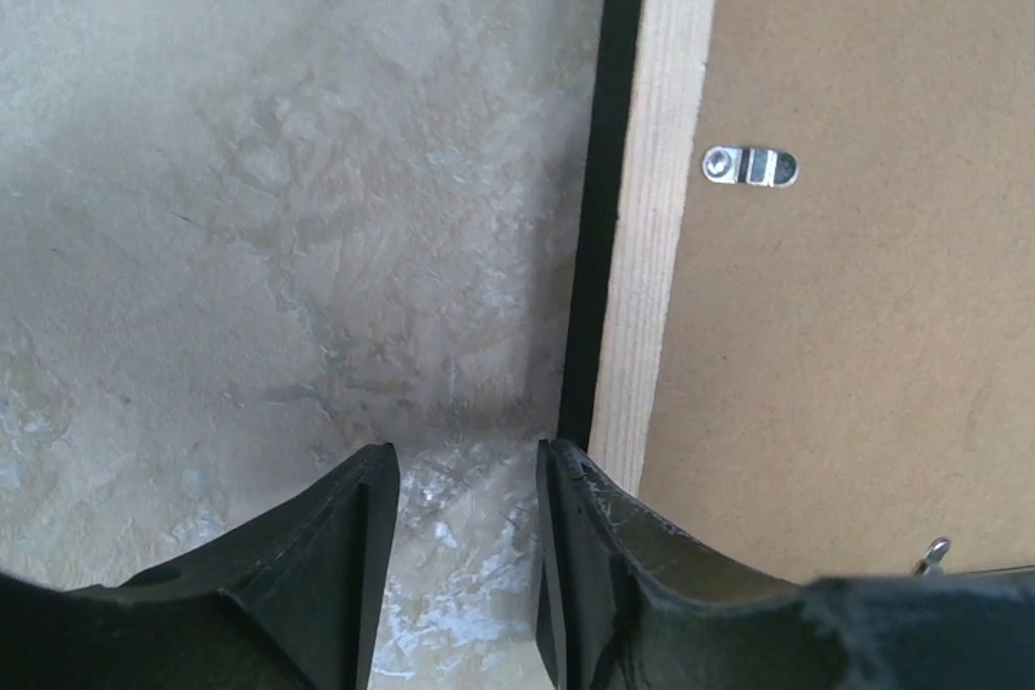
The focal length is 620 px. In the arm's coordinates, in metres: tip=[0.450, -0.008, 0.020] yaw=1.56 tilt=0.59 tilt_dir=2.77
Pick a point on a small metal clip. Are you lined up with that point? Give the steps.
Small metal clip: at (758, 166)
Where the gripper would land: (464, 441)
Offset right in the image ≈ 0.073 m
Offset up in the image ≈ 0.068 m
Image right, in the arm's axes = (cos(yaw), sin(yaw)) = (cos(1.56), sin(1.56)) = (0.011, 1.000)
Image up, in the arm's axes = (-sin(yaw), cos(yaw)) = (-1.000, 0.011)
Move = offset right · image right + offset up · image up = 0.073 · (0.011, 1.000) + 0.068 · (-1.000, 0.011) = (-0.067, 0.074) m
New position = tip + move = (0.450, -0.008) + (-0.067, 0.074) = (0.383, 0.066) m
Distance to move = √((-0.067)² + 0.074²) = 0.100 m
Lined up (within 0.02 m)? 0.100 ≥ 0.02, so no
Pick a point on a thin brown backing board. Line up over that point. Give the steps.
Thin brown backing board: at (876, 423)
Where the gripper would land: (464, 441)
Offset right in the image ≈ 0.128 m
Offset up in the image ≈ -0.007 m (as if seen from straight overhead; perspective puts the point's pixel above the landing spot)
Image right, in the arm's axes = (cos(yaw), sin(yaw)) = (cos(1.56), sin(1.56)) = (0.011, 1.000)
Image up, in the arm's axes = (-sin(yaw), cos(yaw)) = (-1.000, 0.011)
Move = offset right · image right + offset up · image up = 0.128 · (0.011, 1.000) + (-0.007) · (-1.000, 0.011) = (0.008, 0.128) m
New position = tip + move = (0.450, -0.008) + (0.008, 0.128) = (0.458, 0.120) m
Distance to move = √(0.008² + 0.128²) = 0.128 m
Already lined up (within 0.02 m)? 0.128 ≥ 0.02, so no
